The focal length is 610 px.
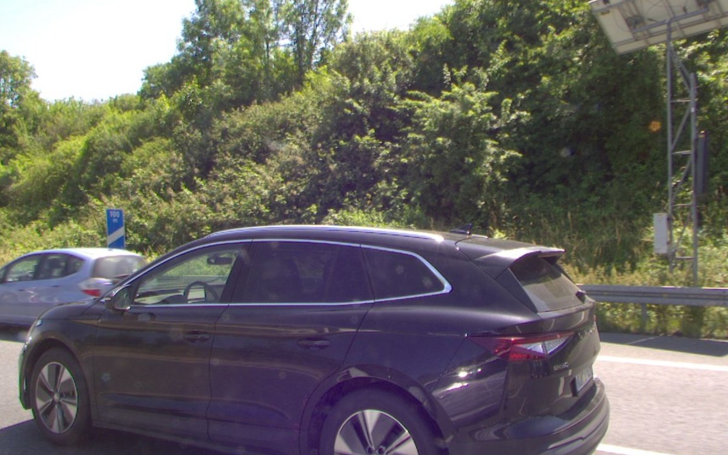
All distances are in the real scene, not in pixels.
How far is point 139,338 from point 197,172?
20242mm

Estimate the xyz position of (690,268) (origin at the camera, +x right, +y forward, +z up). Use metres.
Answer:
(6.31, 12.12, -0.77)

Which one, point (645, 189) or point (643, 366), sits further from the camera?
point (645, 189)

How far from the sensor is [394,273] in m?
3.54

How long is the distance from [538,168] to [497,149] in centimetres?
132

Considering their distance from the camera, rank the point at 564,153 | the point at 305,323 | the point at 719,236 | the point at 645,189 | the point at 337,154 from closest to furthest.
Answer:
the point at 305,323 < the point at 719,236 < the point at 645,189 < the point at 564,153 < the point at 337,154

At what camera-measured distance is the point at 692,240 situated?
13852 millimetres

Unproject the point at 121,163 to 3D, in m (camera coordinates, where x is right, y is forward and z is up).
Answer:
(-10.92, 27.12, 2.77)

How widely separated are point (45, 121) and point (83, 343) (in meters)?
39.9

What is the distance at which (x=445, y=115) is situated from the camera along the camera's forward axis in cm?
1794

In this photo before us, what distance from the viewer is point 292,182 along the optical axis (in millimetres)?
19501

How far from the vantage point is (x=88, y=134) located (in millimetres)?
34111

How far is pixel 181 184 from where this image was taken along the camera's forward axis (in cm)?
2365

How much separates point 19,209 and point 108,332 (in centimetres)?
2947

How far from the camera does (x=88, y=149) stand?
93.1 ft

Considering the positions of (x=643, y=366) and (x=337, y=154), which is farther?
(x=337, y=154)

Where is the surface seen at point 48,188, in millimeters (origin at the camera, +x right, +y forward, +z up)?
(-15486, 29358, 1825)

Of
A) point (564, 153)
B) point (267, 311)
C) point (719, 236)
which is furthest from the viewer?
point (564, 153)

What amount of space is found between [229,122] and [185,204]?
12.4 feet

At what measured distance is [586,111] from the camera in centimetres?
1705

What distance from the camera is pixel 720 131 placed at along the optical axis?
52.3ft

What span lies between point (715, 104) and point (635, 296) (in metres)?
7.17

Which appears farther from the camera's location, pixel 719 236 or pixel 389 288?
pixel 719 236
